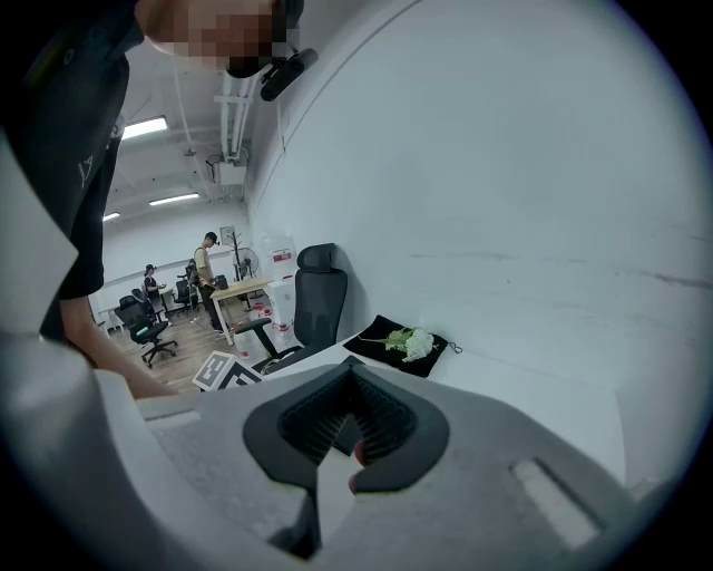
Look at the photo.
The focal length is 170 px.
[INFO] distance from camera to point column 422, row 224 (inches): 20.4
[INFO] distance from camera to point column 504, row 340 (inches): 14.7
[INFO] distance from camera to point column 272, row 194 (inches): 73.3
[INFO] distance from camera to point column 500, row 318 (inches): 14.8
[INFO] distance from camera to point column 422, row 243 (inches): 21.0
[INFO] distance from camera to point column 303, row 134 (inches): 38.8
